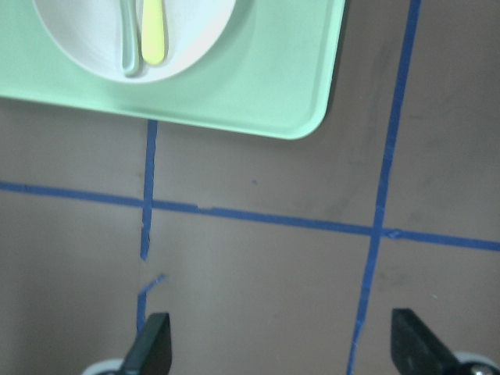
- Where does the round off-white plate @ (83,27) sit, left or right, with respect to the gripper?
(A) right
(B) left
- B
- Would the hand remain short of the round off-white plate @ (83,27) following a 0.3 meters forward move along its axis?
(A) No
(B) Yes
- A
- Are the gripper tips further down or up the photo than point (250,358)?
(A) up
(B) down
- A
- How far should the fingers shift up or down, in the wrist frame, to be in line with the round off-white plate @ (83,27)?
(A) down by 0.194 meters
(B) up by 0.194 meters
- B
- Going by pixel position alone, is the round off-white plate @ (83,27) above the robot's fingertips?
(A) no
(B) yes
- B
